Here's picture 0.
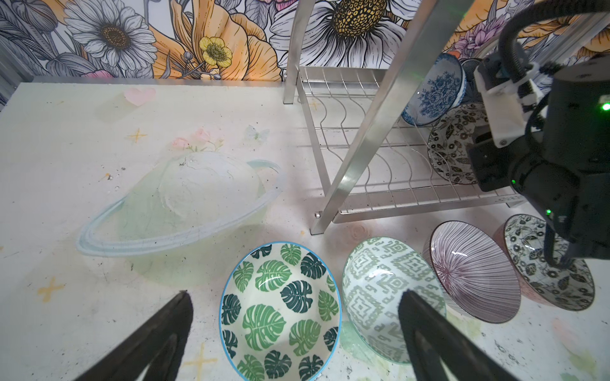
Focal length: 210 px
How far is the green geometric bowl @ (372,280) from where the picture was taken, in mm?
288 mm
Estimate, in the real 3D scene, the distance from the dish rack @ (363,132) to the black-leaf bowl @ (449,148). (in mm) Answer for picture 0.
319 mm
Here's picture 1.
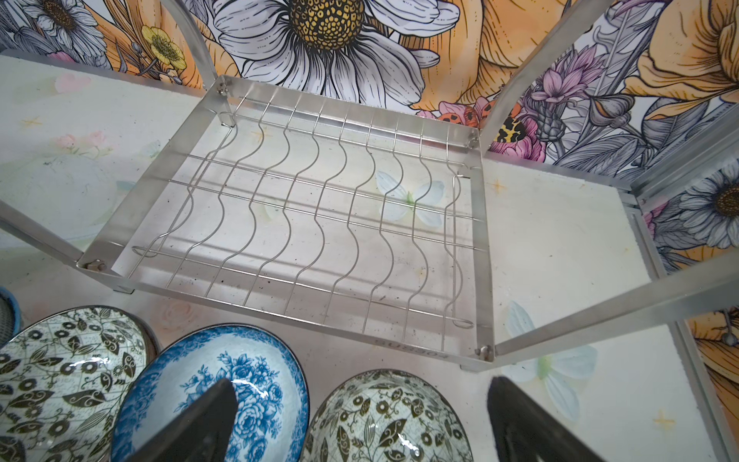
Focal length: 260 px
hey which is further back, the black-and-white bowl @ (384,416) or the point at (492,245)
the point at (492,245)
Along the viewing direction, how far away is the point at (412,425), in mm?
218 mm
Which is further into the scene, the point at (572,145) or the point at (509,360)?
the point at (572,145)
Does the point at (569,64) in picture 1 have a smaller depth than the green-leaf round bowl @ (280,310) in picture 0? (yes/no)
no
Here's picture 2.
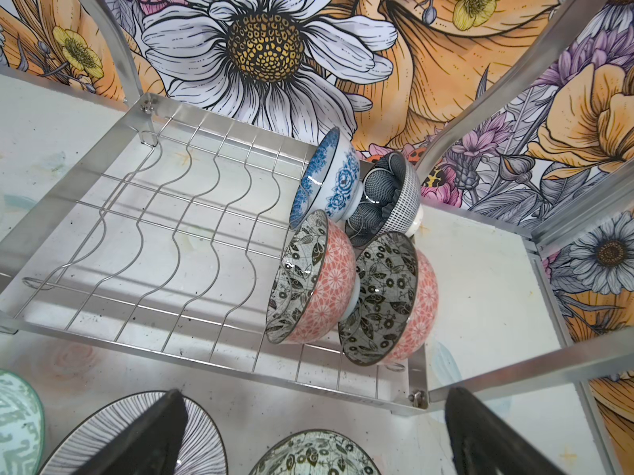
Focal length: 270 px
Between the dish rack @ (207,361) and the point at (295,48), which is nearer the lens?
the dish rack @ (207,361)
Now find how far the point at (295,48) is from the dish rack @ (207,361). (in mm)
371 mm
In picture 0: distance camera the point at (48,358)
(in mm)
212 mm
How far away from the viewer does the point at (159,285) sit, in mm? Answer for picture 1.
287 mm
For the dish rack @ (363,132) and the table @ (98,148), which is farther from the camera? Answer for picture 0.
the table
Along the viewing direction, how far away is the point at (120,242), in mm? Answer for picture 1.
255 mm
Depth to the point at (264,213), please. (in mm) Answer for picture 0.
320 mm
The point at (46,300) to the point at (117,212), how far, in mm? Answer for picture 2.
108 mm
